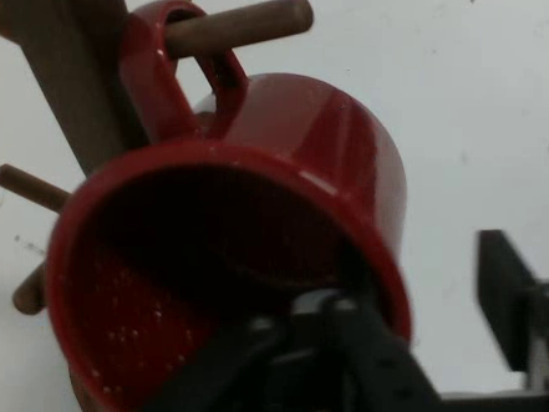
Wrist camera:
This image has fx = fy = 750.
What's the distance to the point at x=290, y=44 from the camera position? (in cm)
55.4 centimetres

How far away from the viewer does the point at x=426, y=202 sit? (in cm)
49.0 centimetres

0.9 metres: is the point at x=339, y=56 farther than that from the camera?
No

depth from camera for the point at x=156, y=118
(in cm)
18.8 centimetres

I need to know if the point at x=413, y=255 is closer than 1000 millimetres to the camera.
Yes

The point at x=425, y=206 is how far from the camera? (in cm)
48.8 centimetres

